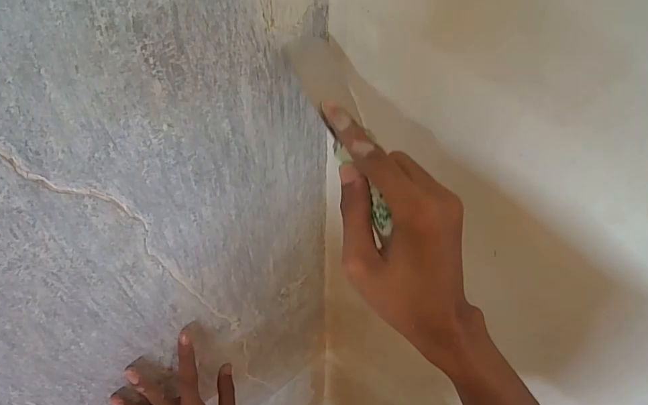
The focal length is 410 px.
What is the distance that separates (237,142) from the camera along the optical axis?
11.16 inches

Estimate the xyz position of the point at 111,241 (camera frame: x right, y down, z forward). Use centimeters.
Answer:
(-12.5, 2.1, 22.0)

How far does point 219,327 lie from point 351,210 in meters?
0.218

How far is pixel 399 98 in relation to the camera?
1.032 ft

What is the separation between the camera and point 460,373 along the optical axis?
0.257m

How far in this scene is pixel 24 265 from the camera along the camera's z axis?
0.170 metres

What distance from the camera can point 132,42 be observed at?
0.173 m

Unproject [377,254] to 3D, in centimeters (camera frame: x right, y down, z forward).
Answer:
(3.3, 3.2, 25.3)

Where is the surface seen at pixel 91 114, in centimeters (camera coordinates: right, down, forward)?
(-11.0, -4.4, 17.3)

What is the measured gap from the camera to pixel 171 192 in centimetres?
24.9

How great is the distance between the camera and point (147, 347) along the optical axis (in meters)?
0.300

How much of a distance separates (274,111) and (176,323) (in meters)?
0.192

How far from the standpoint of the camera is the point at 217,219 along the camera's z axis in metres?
0.307

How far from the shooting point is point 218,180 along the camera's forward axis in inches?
11.21
